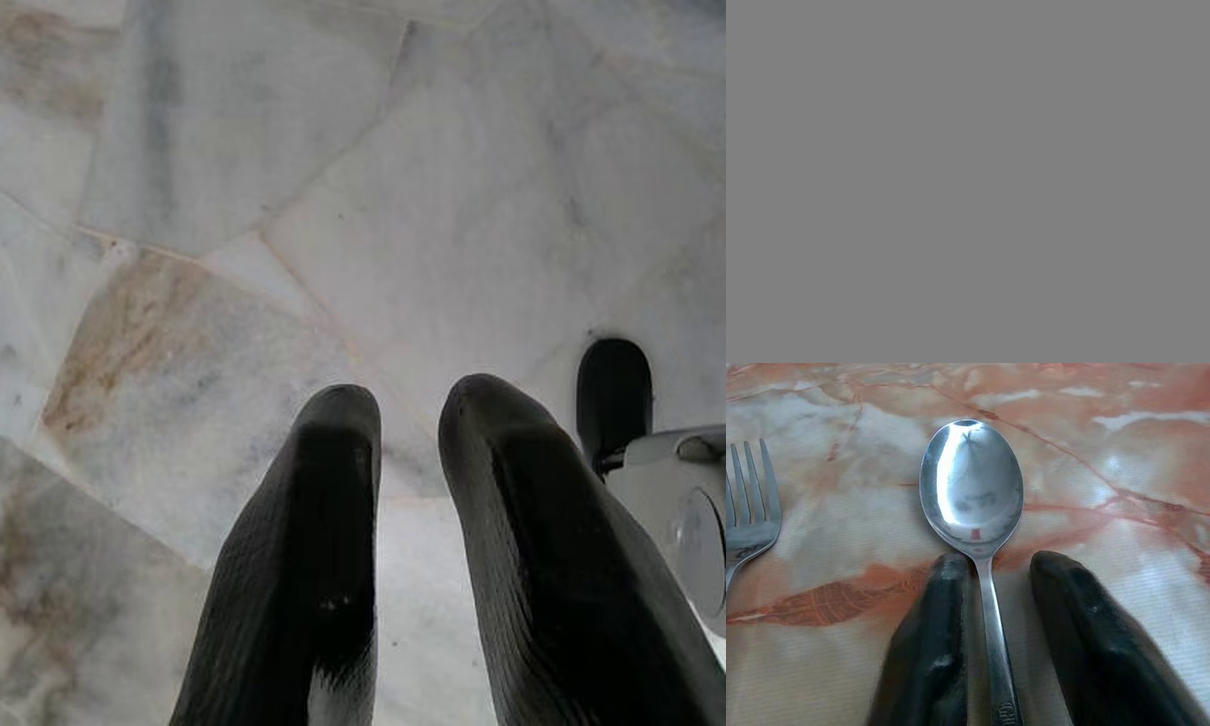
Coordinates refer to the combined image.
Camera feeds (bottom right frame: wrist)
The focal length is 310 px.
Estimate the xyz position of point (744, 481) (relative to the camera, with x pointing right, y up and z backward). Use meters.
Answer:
(-0.103, 0.028, -0.141)

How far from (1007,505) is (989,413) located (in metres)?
0.058

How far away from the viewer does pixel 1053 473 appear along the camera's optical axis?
131 millimetres

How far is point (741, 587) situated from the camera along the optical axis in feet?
0.366

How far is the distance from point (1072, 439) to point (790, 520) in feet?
0.430

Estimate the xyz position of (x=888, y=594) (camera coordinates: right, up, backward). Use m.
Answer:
(-0.027, -0.019, -0.106)

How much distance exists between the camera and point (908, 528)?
4.73 inches

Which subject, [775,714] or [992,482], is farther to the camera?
[992,482]

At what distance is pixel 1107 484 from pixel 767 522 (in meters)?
0.143

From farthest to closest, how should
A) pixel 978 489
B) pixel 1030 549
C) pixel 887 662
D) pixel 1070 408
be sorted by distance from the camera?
pixel 1070 408
pixel 978 489
pixel 1030 549
pixel 887 662

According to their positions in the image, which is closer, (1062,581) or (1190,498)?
(1062,581)

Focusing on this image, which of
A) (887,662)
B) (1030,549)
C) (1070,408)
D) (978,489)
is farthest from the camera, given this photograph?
(1070,408)

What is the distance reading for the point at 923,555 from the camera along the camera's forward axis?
0.113 m

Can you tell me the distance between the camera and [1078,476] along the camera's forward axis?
0.426 ft

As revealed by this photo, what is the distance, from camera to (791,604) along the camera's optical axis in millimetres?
106

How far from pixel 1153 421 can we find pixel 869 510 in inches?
5.60

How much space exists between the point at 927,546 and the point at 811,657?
0.052 meters

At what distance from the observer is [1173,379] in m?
0.165

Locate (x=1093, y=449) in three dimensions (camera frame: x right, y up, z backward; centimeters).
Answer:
(5.9, 4.2, -13.9)

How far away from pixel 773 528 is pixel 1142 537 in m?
0.146

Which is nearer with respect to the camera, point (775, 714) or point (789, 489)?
point (775, 714)

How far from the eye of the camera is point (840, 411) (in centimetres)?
16.9

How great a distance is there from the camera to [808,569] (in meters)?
0.114
